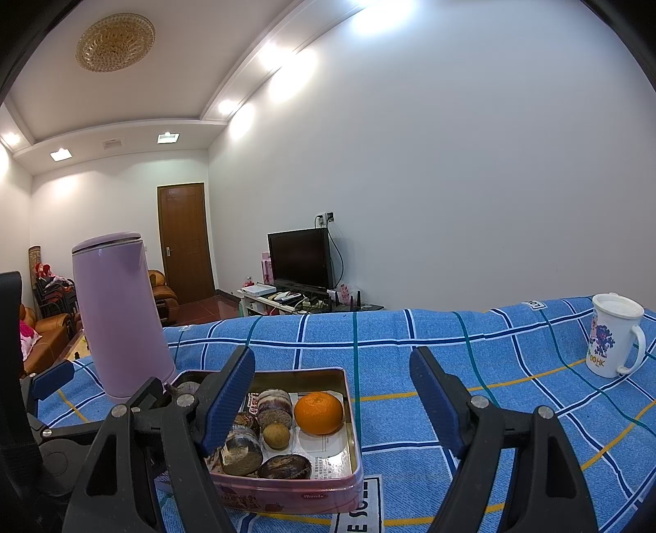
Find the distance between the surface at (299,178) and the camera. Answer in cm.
200.5 cm
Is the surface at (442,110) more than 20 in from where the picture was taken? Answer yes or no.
Yes
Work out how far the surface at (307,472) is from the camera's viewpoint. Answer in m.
0.143 m
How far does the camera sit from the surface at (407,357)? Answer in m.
0.304 m
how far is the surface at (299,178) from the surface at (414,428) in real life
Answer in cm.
210.2 cm
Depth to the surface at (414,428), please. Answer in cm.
20.7 cm
